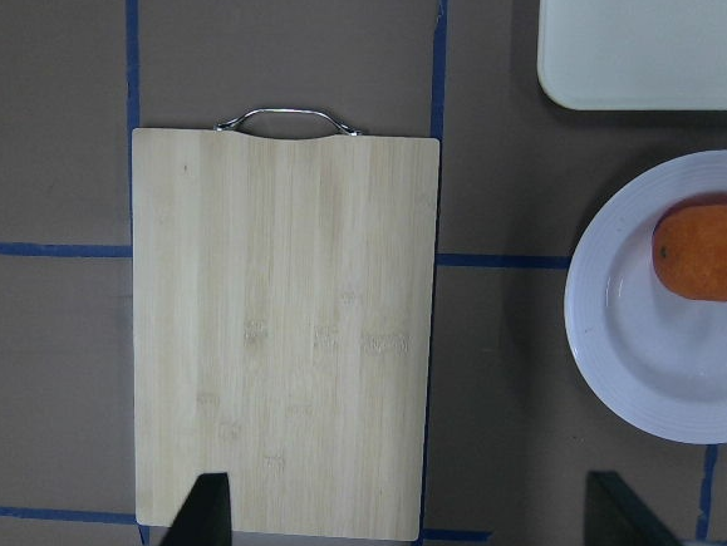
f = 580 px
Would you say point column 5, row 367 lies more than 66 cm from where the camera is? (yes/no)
No.
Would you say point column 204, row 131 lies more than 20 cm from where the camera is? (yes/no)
Yes.
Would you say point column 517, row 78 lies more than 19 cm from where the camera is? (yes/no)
Yes.
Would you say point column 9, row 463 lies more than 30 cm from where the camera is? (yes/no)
Yes.
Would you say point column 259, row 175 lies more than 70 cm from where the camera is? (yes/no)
No.
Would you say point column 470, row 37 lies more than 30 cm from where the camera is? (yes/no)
Yes.
